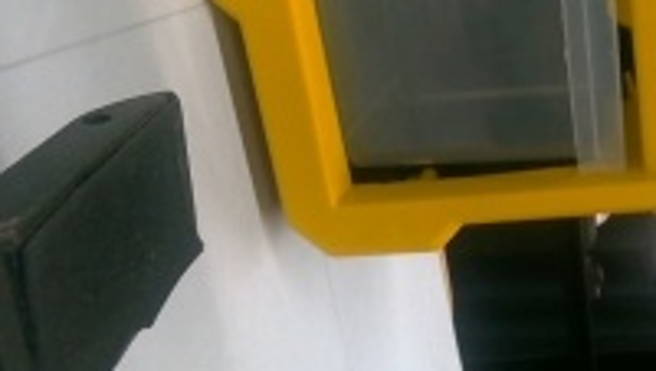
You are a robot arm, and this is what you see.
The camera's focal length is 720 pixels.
(1) The point at (487, 195) is how far from the camera?
A) 18.8 cm
B) 36.7 cm
Solution: A
(2) the camera and the point at (473, 106) more than 10 cm apart?
A) Yes
B) No
Solution: A
(3) Estimate the camera's range to the point at (431, 14).
A) 18.5 cm
B) 8.6 cm
Solution: A
(4) I'd like the distance from the camera to the point at (290, 146).
A) 12.8 cm
B) 8.3 cm
C) 5.3 cm
D) 19.9 cm
Solution: D
(5) How far into the scene is the point at (598, 126), counting from the camera?
A) 17.0 cm
B) 33.8 cm
Solution: A
(6) Depth of the point at (575, 283) from the viewer?
A) 79.8 cm
B) 118.0 cm
Solution: B
(7) What's the 3D distance the point at (598, 126) to the point at (575, 283)?
A) 108.5 cm
B) 216.4 cm
Solution: A
(8) how far away is the point at (100, 152) from the camera in this shot
A) 1.7 cm
B) 0.8 cm
C) 7.4 cm
D) 3.6 cm
Solution: C
